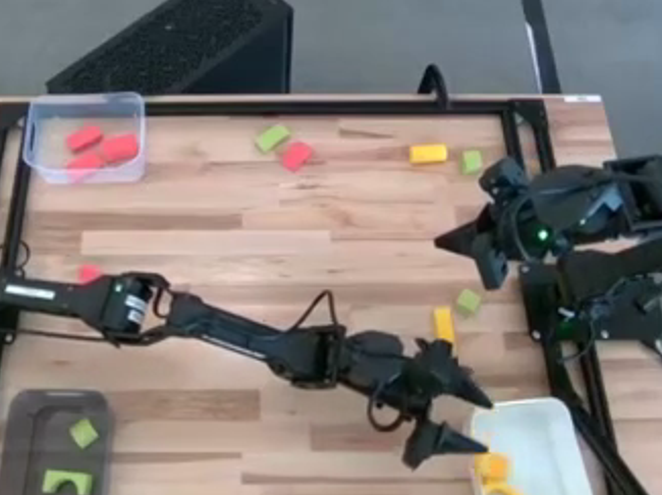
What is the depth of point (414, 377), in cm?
81.4
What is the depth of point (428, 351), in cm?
82.9
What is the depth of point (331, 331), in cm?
85.9
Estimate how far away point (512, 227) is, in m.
0.73
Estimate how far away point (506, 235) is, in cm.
73.1
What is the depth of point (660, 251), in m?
0.85
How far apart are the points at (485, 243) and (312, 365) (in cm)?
29.1
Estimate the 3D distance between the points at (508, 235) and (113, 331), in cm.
48.6
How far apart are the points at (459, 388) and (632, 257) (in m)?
0.29
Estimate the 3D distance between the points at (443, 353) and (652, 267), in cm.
30.8
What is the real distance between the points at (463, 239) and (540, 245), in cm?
8.8
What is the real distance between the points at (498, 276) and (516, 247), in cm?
6.7
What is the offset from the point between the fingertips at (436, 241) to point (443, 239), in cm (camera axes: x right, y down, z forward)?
0.3, -0.4, -1.6
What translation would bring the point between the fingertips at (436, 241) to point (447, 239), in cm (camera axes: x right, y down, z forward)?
0.7, -0.4, -2.1
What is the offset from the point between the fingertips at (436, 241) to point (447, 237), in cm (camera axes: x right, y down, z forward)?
0.6, -0.6, -2.2
